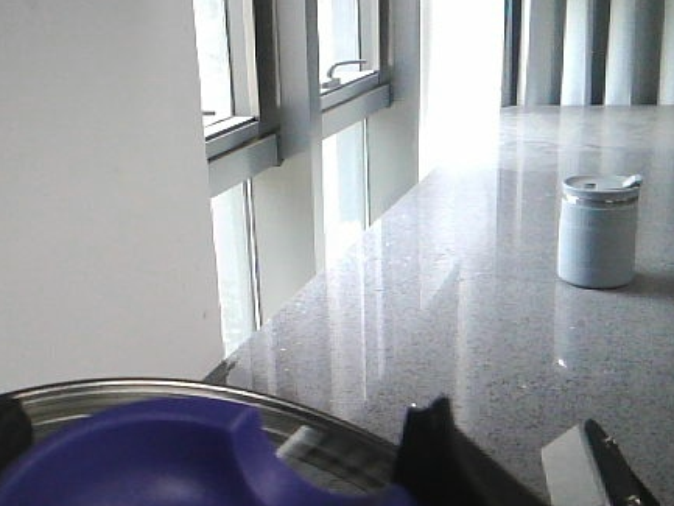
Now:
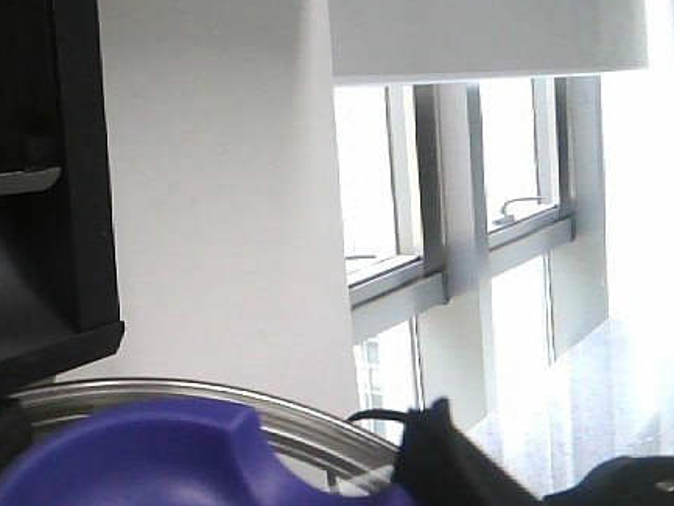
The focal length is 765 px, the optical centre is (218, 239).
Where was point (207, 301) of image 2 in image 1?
[54, 126]
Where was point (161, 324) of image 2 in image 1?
[0, 151]
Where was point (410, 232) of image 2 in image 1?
[245, 91]
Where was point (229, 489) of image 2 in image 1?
moved
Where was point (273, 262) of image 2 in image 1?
[126, 87]
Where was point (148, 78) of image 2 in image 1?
out of view
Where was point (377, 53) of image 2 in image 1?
out of view
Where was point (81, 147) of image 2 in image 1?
out of view
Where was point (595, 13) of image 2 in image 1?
out of view
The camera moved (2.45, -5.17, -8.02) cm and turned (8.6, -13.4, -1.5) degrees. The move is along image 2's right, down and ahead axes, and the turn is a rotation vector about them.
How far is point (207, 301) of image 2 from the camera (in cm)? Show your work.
Match in image 1: (54, 126)
Lens distortion: small
With the camera's turn undone = (54, 126) rotated by (-8.6, 13.4, 1.5) degrees = (238, 242)
Parallax in y = 242 - 301 = -59 px
Pixels from centre = 242 - 239 = 3 px
Depth = (focal length * move down - pixels from centre * move ahead) / parallax = (765 * (-5.17) - 3 * (-8.02)) / (-59) = (-3955.05 - (-24.06)) / (-59) = -3930.99 / (-59) = 66.6 cm
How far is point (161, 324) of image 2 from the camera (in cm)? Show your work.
Match in image 1: (0, 151)
Lens distortion: small
With the camera's turn undone = (0, 151) rotated by (-8.6, 13.4, 1.5) degrees = (186, 265)
Parallax in y = 265 - 324 = -59 px
Pixels from centre = 265 - 239 = 26 px
Depth = (focal length * move down - pixels from centre * move ahead) / parallax = (765 * (-5.17) - 26 * (-8.02)) / (-59) = (-3955.05 - (-208.52)) / (-59) = -3746.53 / (-59) = 63.5 cm
